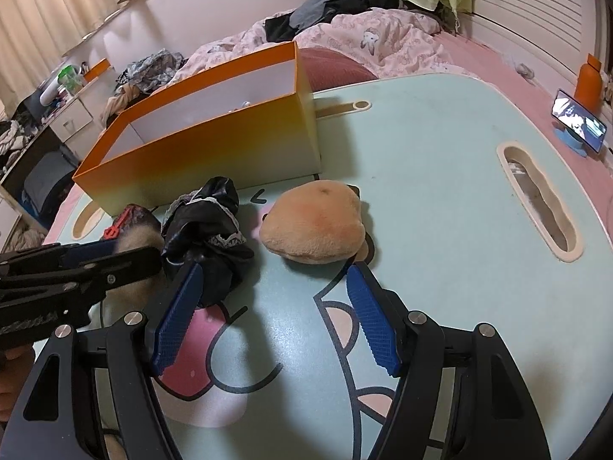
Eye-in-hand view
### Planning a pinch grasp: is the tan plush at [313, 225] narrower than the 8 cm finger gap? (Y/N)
Y

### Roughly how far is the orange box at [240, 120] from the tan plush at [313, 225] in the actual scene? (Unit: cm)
8 cm

